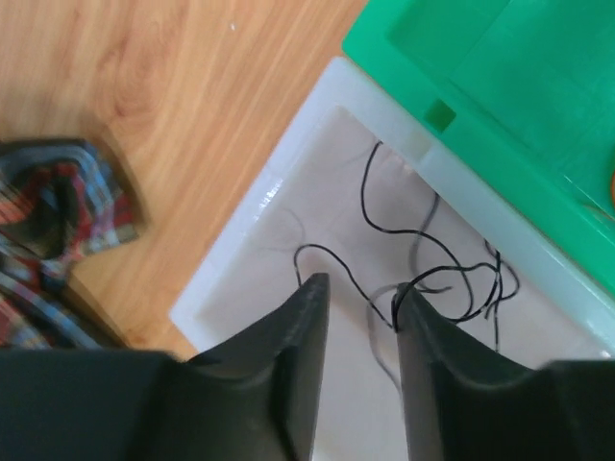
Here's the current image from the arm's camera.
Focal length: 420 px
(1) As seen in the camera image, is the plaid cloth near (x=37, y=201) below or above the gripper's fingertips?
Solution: In the camera image, the plaid cloth near (x=37, y=201) is above the gripper's fingertips.
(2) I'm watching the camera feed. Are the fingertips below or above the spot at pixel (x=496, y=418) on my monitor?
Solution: The fingertips appear above the spot at pixel (x=496, y=418) in the shot.
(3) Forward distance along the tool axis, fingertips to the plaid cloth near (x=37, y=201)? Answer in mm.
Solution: Roughly 103 millimetres.
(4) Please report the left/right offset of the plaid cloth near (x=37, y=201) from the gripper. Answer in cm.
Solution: Should be 21.4 centimetres left.
